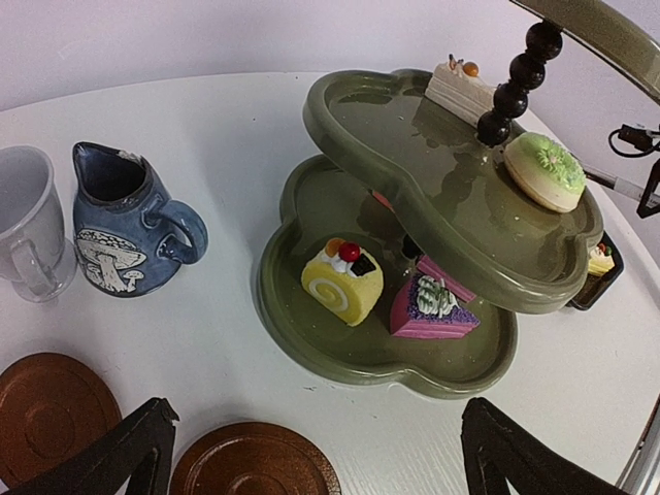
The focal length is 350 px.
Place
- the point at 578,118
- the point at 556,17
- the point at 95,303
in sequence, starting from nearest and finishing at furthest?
the point at 556,17, the point at 95,303, the point at 578,118

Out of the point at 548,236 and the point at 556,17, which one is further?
the point at 548,236

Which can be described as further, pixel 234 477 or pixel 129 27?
pixel 129 27

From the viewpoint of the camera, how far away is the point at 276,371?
0.793 ft

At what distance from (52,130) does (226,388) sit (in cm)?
35.8

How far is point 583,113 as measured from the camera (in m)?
0.65

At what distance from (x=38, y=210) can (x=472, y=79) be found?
32.1 cm

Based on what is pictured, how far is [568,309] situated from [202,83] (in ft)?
1.85

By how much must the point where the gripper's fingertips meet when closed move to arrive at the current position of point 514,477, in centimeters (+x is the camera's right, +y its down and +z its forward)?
(4.5, 0.3, -3.2)

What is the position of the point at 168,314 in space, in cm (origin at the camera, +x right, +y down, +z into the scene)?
(-11.4, 5.5, 24.5)

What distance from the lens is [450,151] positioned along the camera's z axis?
8.90 inches

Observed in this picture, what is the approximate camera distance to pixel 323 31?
490 millimetres

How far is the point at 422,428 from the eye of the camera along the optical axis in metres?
0.24

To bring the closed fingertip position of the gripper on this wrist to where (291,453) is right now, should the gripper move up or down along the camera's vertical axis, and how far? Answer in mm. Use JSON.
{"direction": "down", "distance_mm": 86}

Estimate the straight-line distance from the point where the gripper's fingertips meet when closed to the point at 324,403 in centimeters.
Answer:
15.6

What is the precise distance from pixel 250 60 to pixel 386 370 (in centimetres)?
46.6

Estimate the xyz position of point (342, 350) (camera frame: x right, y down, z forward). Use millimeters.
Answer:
(17, 82, 257)

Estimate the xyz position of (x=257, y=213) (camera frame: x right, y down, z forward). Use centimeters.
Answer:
(-5.9, -2.5, 32.4)

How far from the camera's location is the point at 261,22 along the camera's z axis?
0.44 meters

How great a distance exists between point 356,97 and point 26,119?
16.09 inches

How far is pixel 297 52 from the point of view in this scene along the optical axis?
19.86 inches

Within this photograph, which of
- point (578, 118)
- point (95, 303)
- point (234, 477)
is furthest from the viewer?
point (578, 118)

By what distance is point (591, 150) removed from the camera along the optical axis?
65.3 centimetres

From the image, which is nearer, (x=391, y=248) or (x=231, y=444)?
(x=231, y=444)

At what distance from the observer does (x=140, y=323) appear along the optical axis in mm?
234

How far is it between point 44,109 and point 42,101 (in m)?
0.05

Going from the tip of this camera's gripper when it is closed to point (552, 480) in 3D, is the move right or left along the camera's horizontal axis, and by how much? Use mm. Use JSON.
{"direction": "right", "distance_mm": 47}
